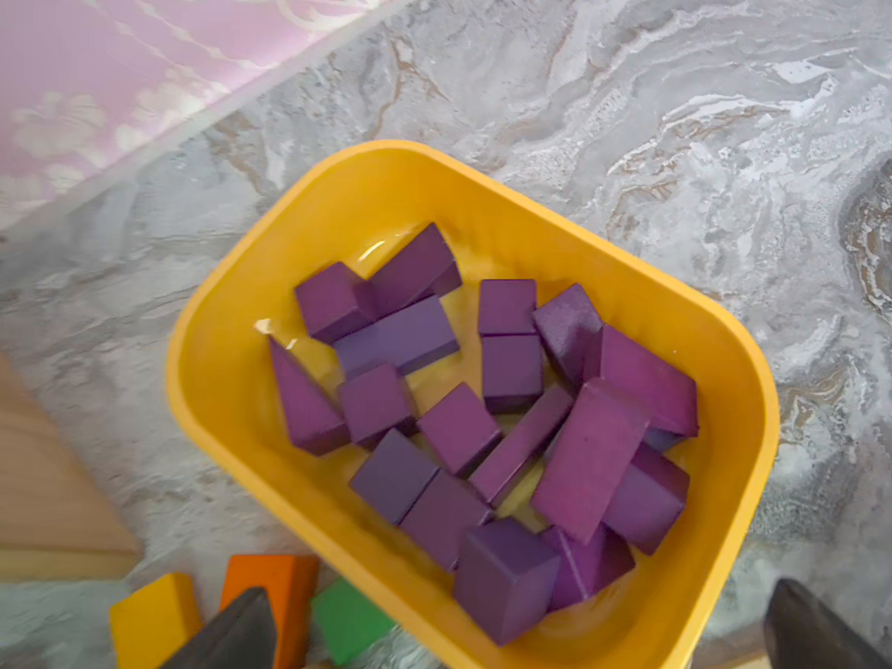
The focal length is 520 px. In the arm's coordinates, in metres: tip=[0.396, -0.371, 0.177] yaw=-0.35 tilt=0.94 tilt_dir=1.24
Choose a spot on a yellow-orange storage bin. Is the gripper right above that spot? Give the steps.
Yellow-orange storage bin: at (218, 369)
Going straight down, the gripper lands at: (530, 598)
Offset right in the picture ≈ -0.144 m
Offset up in the picture ≈ 0.089 m
Picture right, in the arm's axes = (cos(yaw), sin(yaw)) = (cos(-0.35), sin(-0.35)) = (0.939, -0.343)
Picture up, in the arm's axes = (-sin(yaw), cos(yaw)) = (0.343, 0.939)
Move = offset right × picture right + offset up × picture up = -0.144 × (0.939, -0.343) + 0.089 × (0.343, 0.939) = (-0.105, 0.133) m
Goal = tip + move = (0.396, -0.371) + (-0.105, 0.133) = (0.291, -0.238) m
Distance to move = √((-0.105)² + 0.133²) = 0.169 m
Lined up (within 0.02 m)? 0.169 ≥ 0.02, so no
